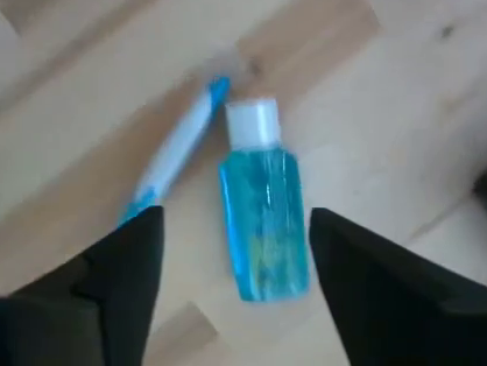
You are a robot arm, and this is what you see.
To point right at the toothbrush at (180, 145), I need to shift 0.02 metres left and 0.00 metres up.
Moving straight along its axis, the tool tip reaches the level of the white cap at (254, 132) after 0.06 metres.
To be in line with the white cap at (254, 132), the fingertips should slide 0.01 metres right.
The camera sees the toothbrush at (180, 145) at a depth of 0.17 metres.
